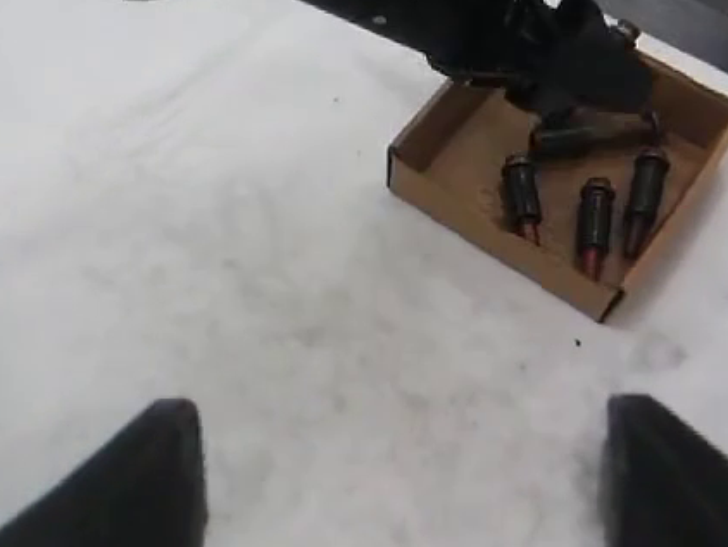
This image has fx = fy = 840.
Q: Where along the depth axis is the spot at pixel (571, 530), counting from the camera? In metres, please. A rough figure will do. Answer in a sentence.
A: In this image, the depth of the spot at pixel (571, 530) is roughly 0.42 m.
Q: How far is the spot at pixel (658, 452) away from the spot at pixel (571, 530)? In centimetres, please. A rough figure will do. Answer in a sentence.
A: The vector from the spot at pixel (658, 452) to the spot at pixel (571, 530) has a length of 34 cm.
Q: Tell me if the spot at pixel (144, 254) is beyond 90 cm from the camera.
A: nope
